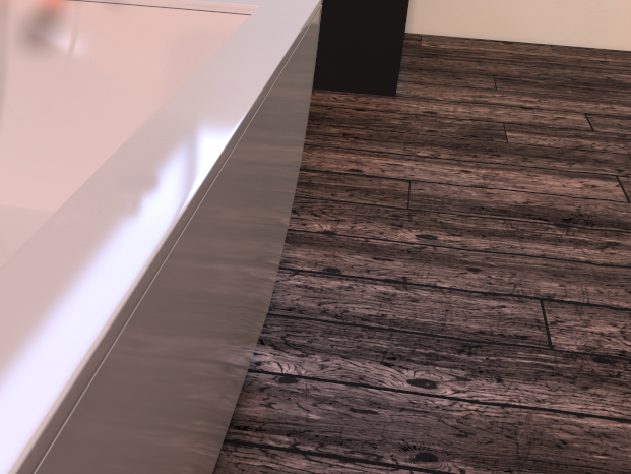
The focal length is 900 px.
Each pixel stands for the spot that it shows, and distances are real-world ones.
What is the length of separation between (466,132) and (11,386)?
104 inches

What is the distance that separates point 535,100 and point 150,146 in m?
2.80

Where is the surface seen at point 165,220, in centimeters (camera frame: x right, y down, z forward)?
(-12, -1, 68)

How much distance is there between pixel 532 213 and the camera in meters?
2.44

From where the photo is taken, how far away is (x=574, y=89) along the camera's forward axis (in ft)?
11.8

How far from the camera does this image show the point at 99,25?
58.3 inches

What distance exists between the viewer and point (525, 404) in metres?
1.65

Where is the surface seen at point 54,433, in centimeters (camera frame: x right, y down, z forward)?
(-14, 10, 47)

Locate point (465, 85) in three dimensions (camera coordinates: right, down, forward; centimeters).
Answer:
(59, -59, 354)

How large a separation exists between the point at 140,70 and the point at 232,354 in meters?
0.58

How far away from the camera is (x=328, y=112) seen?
3.12 m

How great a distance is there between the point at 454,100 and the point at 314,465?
2144 millimetres

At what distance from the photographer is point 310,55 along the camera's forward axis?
58.7 inches

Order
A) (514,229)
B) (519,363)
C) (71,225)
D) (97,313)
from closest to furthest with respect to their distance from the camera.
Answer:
(97,313) < (71,225) < (519,363) < (514,229)

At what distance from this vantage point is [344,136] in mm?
2899

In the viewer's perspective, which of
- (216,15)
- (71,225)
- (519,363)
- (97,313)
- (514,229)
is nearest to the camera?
(97,313)

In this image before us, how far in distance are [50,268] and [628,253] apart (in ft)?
6.22

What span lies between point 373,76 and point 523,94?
608mm

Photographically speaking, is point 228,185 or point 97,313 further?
point 228,185

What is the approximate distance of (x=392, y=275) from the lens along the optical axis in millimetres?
2059

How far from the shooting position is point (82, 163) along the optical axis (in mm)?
1537

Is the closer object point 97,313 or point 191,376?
point 97,313

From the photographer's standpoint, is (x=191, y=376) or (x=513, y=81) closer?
(x=191, y=376)
